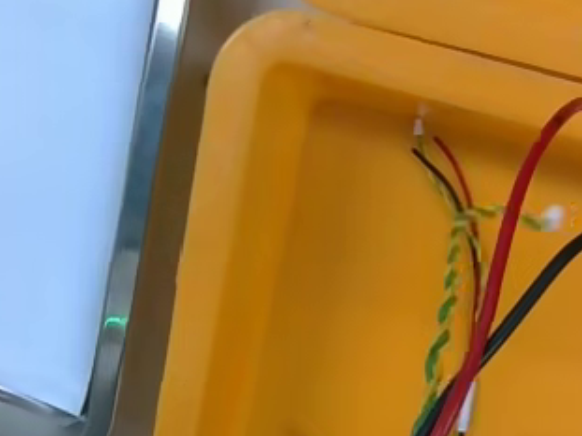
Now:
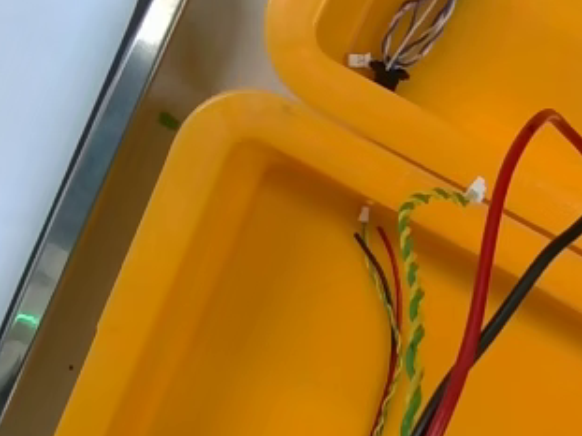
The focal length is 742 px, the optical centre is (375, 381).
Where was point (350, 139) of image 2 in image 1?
[377, 37]
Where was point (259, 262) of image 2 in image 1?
[324, 200]
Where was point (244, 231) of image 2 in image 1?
[304, 172]
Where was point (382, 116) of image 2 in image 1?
[404, 5]
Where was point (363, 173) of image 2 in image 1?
[397, 68]
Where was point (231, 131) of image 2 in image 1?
[259, 60]
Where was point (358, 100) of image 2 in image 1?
out of view
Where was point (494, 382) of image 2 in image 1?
out of view
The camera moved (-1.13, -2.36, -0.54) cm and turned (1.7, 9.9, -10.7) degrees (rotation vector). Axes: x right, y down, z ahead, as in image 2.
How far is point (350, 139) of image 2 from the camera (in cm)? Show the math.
Match in image 1: (377, 37)
Lens distortion: small
Without the rotation = (377, 37) rotated by (-1.7, -9.9, 10.7) degrees = (311, 55)
Shift in y = 55 − 139 = -84 px
Pixels from centre = 55 − 381 = -326 px
Depth = (focal length × move down − pixels from centre × move ahead) / shift = (742 × (-2.36) − (-326) × (-0.54)) / (-84) = (-1751.12 − 176.04) / (-84) = -1927.16 / (-84) = 22.9 cm
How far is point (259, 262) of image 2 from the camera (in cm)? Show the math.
Match in image 1: (324, 200)
Lens distortion: small
Without the rotation = (324, 200) rotated by (-1.7, -9.9, 10.7) degrees = (227, 201)
Shift in y = 201 − 262 = -61 px
Pixels from centre = 201 − 381 = -180 px
Depth = (focal length × move down − pixels from centre × move ahead) / shift = (742 × (-2.36) − (-180) × (-0.54)) / (-61) = (-1751.12 − 97.2) / (-61) = -1848.32 / (-61) = 30.3 cm
